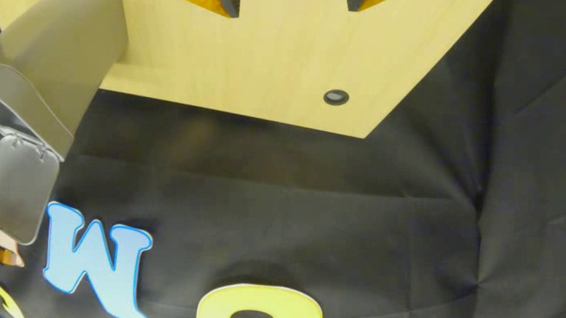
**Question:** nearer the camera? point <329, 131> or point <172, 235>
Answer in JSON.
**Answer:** {"estimate": "point <172, 235>"}

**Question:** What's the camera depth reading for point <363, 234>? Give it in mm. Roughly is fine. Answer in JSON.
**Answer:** {"estimate_mm": 565}

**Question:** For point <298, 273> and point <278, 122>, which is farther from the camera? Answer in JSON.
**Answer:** {"estimate": "point <278, 122>"}

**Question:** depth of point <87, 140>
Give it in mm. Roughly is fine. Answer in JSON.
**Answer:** {"estimate_mm": 496}

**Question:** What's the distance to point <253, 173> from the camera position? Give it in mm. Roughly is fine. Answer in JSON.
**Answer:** {"estimate_mm": 573}

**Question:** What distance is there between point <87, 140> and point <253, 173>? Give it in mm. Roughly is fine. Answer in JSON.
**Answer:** {"estimate_mm": 422}

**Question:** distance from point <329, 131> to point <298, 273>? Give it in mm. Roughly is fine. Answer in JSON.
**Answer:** {"estimate_mm": 384}

